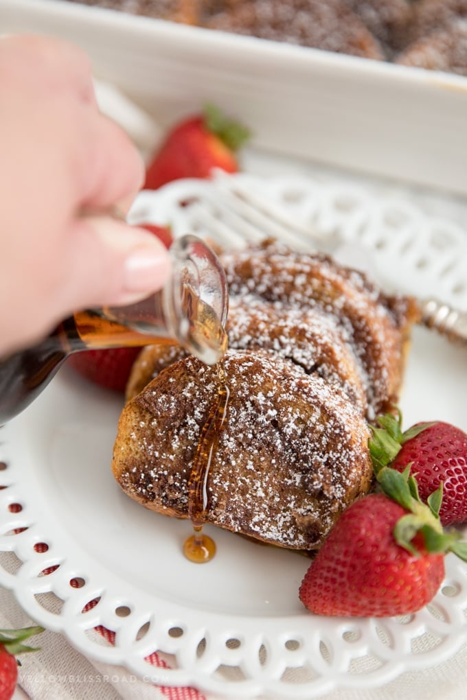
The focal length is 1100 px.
Depth estimate for the fork tine at (264, 213), please. Give it in m.
0.436 m.
ok so the strawberry stem at (225, 127) and the red strawberry at (112, 357), which one is further away from the camera in this shot
The strawberry stem.
What is the real-world size of the fork tine at (264, 213) at its longest in m?
0.047 m.
How much distance lies between the strawberry stem at (225, 127) and the syrup drip at (202, 473), point to point in m?
0.229 m.
Actual length of the syrup drip at (202, 473), please. Give it in m.
0.059 m.
Give an estimate of the overall length of the red strawberry at (112, 357). Give it in m.
0.057 m.
Jaw opening for the syrup drip at (202, 473) in m?
0.005 m.
Checking: how far is the red strawberry at (112, 357) from the fork tine at (264, 213) in m?
0.104 m.
